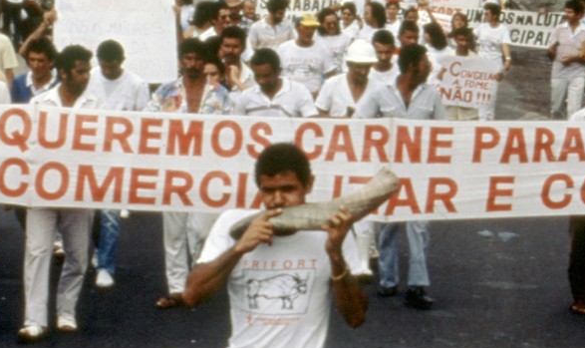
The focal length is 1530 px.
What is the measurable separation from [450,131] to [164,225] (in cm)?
202

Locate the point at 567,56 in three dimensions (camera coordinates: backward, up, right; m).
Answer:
(-16.48, 1.27, 2.97)

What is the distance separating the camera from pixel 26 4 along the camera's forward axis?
1009 inches

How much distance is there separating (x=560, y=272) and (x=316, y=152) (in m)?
2.73

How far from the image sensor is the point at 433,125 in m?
9.13

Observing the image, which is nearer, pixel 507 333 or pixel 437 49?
pixel 507 333

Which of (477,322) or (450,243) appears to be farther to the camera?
(450,243)

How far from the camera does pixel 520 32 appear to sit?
68.0 feet

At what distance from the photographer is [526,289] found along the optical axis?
1043 cm

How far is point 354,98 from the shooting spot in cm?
1094

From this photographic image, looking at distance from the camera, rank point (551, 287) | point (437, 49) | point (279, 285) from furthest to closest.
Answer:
1. point (437, 49)
2. point (551, 287)
3. point (279, 285)

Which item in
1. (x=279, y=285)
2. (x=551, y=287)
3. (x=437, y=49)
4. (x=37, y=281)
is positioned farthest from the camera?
(x=437, y=49)

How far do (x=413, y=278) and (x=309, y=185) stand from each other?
4604mm

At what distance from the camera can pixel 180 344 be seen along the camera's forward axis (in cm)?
885

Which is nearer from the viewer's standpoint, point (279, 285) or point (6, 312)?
point (279, 285)

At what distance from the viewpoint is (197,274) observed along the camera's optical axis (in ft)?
17.3

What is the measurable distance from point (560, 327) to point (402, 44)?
557 centimetres

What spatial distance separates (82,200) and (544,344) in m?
2.85

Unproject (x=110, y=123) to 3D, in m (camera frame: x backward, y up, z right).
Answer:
(-8.96, 0.30, -1.07)

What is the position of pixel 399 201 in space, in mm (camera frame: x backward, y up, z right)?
(-9071, -166, 633)

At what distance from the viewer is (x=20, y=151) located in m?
8.87

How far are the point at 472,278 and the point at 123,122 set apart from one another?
3.07 m

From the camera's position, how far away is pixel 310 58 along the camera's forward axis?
13.7m
